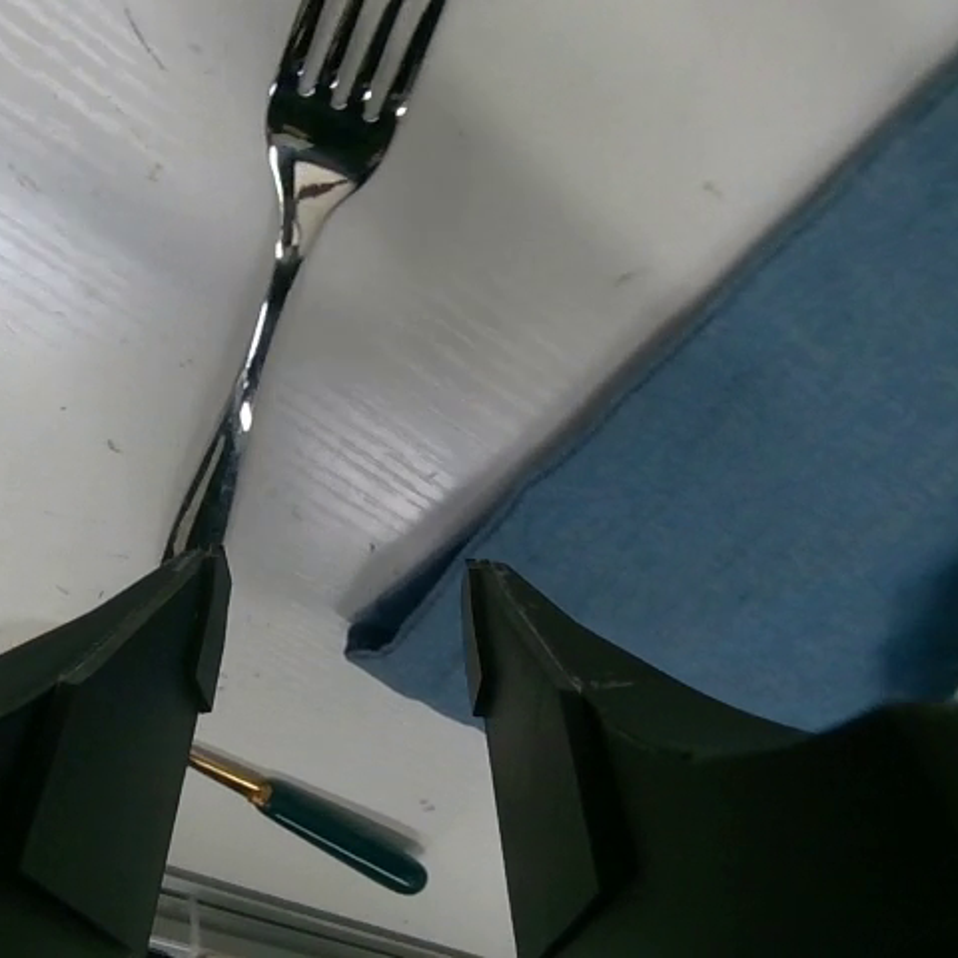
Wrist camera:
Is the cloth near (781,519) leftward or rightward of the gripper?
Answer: I'd say right.
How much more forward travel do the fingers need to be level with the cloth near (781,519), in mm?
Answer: Approximately 57mm.
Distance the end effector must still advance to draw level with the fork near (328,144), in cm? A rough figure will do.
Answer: 8cm from the fingertips.
